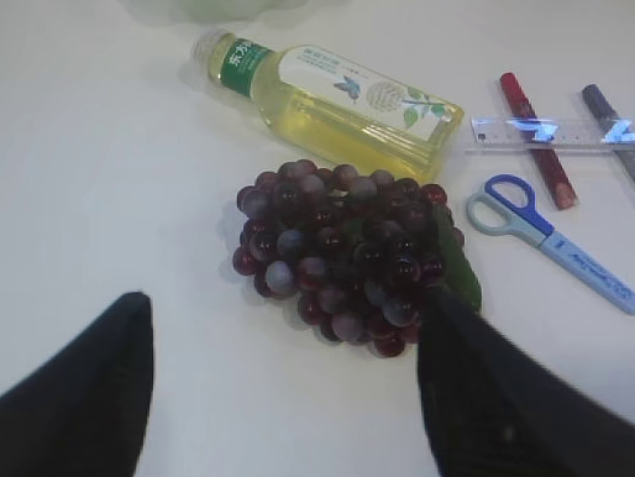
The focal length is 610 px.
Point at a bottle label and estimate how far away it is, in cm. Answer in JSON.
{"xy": [336, 80], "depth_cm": 41.8}
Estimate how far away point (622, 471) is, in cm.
6.4
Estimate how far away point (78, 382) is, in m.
0.084
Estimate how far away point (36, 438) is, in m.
0.071
